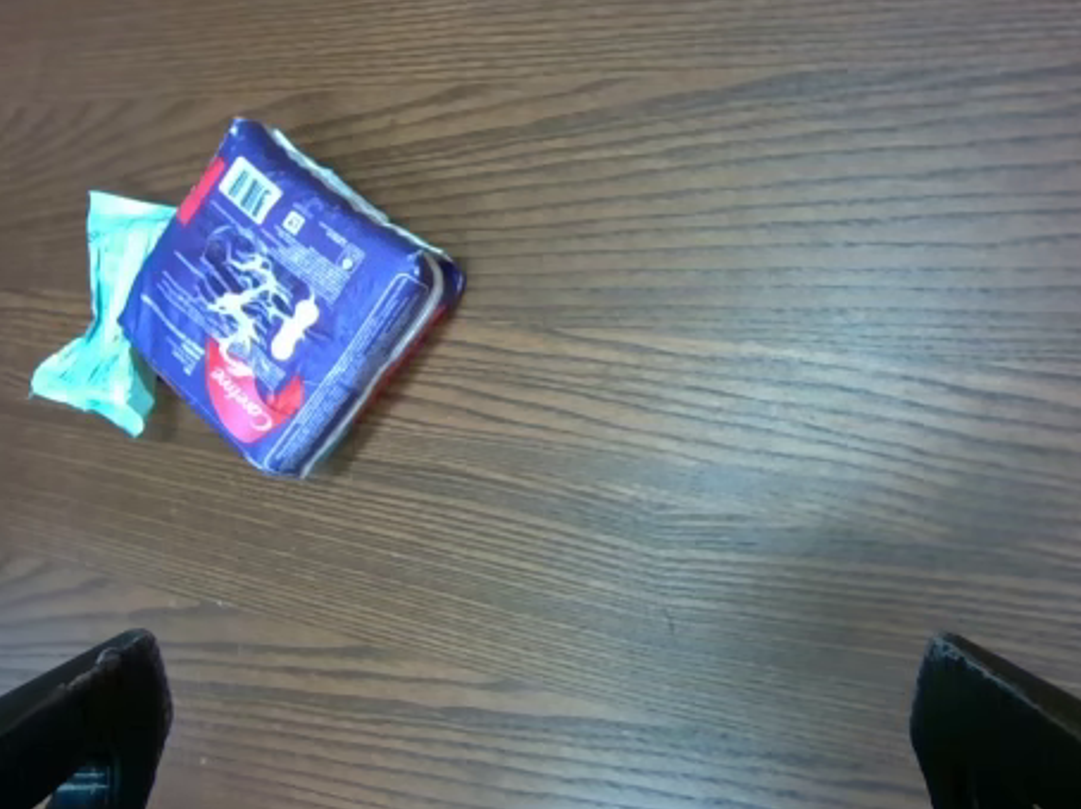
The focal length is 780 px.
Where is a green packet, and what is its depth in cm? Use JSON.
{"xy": [96, 379], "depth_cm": 41.4}
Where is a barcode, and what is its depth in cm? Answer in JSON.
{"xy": [253, 193], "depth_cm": 35.2}
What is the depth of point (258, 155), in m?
0.35
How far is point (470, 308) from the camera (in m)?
0.38
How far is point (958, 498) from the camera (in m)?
0.30
